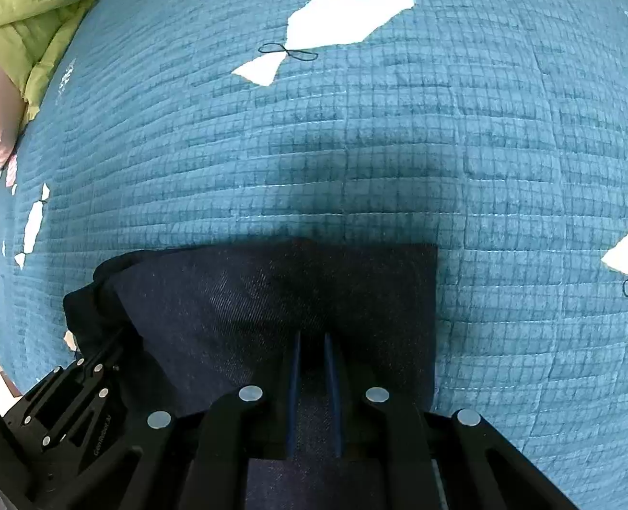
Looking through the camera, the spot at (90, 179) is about twenty-four centimetres away.
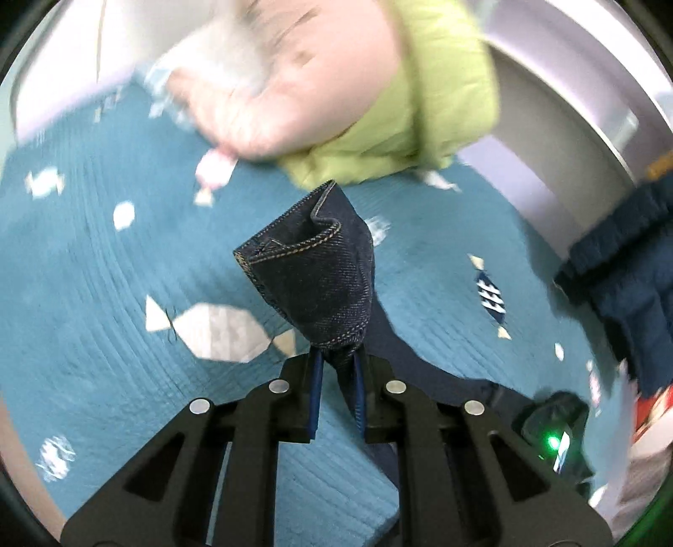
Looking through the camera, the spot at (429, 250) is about forty-two centimetres away.
